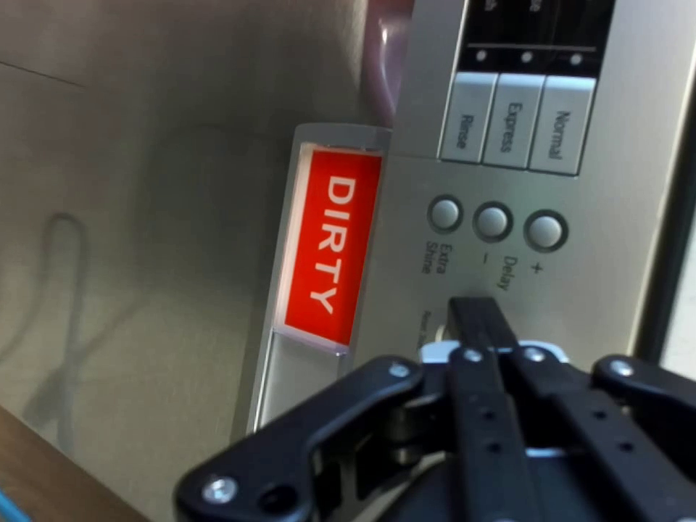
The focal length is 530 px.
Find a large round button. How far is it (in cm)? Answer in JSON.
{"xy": [494, 218], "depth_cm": 17.6}
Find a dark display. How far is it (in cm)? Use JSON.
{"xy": [541, 37], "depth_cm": 17.0}
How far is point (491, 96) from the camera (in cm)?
17.7
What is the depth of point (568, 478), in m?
0.090
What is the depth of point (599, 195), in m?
0.162
